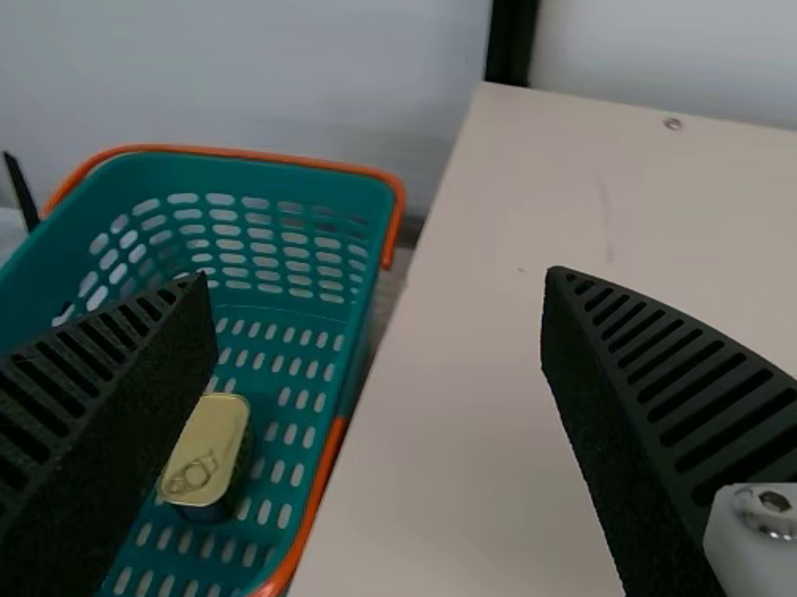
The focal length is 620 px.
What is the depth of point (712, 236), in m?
0.426
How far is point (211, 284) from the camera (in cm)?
64.3
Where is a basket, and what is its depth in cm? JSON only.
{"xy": [287, 233], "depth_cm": 59.0}
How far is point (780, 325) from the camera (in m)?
0.378
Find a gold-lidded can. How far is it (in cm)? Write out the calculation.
Pixel: (200, 482)
Edge pixels: (191, 519), (222, 393)
Apparent size = √((222 − 191)² + (519 − 393)²) = 130 px
Physical size ≈ 10.5 cm
Distance from the camera = focal length × physical size / apparent size = 620 × 10.5 / 130 = 50.1 cm
